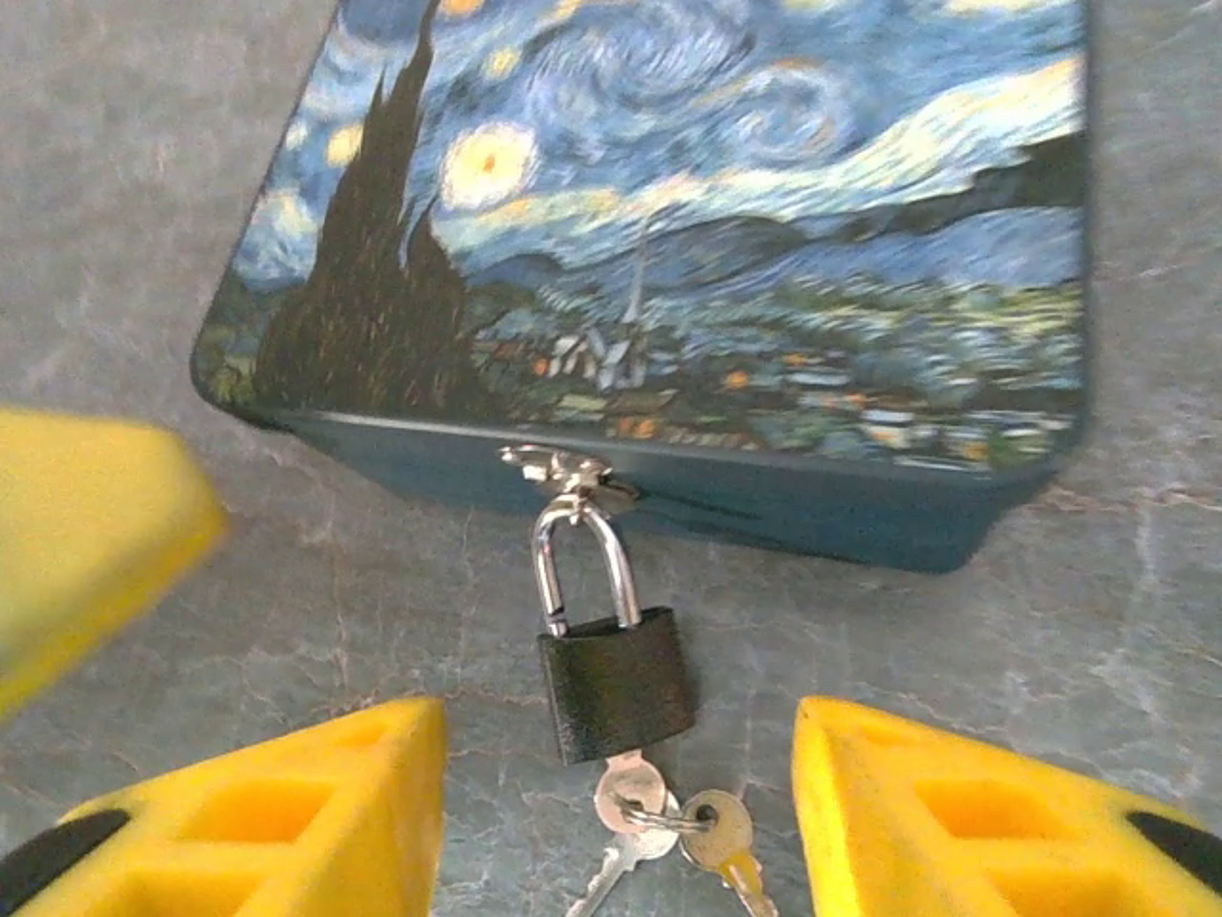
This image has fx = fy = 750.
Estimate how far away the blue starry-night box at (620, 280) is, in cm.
14.9
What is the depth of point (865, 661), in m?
0.173
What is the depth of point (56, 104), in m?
0.353
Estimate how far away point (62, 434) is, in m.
0.104
